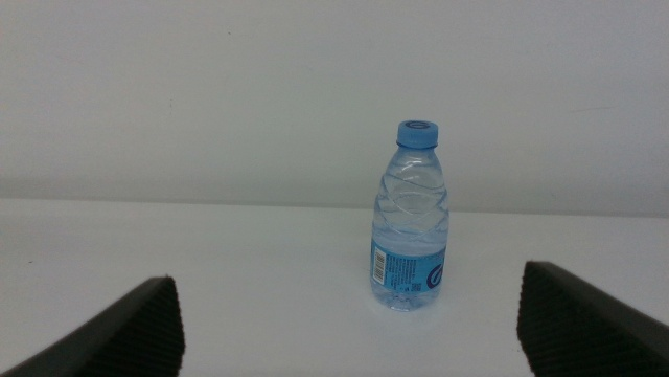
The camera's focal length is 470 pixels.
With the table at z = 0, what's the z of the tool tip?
The drop is 0.205 meters.
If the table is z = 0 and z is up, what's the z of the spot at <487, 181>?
Its height is 0.019 meters.
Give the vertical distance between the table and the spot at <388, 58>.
Its height is 0.181 meters.
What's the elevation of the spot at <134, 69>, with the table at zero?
Its height is 0.161 meters.
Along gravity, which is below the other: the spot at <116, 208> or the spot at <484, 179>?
It's the spot at <116, 208>.
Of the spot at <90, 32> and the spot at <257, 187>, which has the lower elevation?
It's the spot at <257, 187>.
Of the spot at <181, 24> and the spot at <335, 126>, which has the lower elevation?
It's the spot at <335, 126>.
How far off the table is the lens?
The camera is at 0.285 meters.
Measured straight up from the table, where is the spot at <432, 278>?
It's 0.052 meters up.
